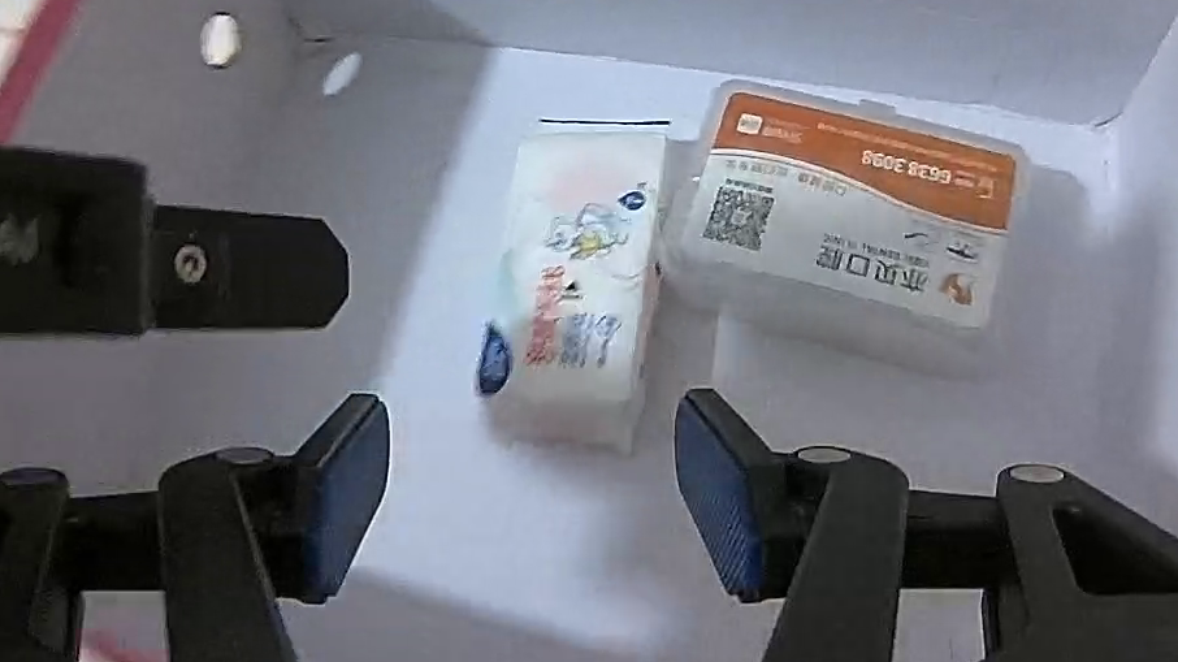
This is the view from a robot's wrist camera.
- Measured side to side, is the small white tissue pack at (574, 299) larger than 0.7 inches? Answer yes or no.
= Yes.
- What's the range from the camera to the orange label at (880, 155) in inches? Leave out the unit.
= 9.1
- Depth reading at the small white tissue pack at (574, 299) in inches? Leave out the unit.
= 9.7
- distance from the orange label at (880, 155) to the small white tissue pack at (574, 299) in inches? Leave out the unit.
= 3.4
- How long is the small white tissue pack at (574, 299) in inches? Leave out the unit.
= 3.4
